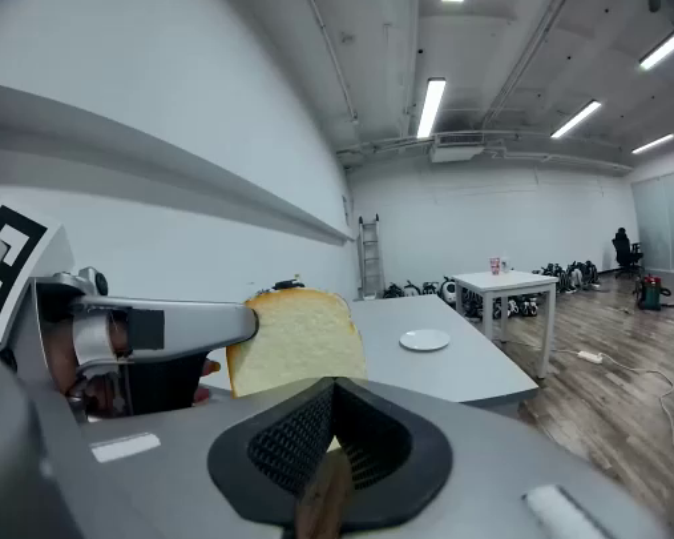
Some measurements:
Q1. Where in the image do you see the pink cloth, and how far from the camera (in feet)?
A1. pink cloth not found

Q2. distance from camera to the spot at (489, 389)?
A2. ~1.0 ft

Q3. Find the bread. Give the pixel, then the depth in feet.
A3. (294, 342), 0.4 ft

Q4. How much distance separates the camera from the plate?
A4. ~1.8 ft

